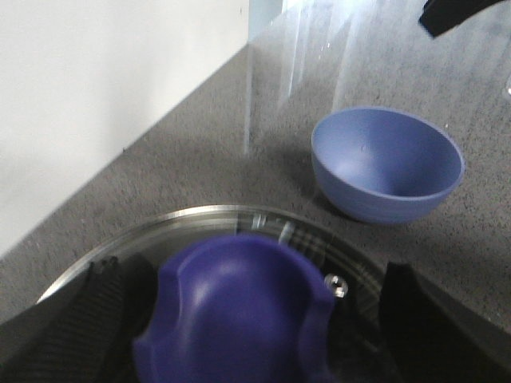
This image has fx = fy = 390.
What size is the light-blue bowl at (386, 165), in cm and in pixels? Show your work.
Physical size ≈ 14.5 cm
Opposite edges: (313, 165), (464, 165)
Size in the image = 464 - 313 = 151 px
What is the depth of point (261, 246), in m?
0.143
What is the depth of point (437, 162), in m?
0.421
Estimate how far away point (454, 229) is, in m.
0.409
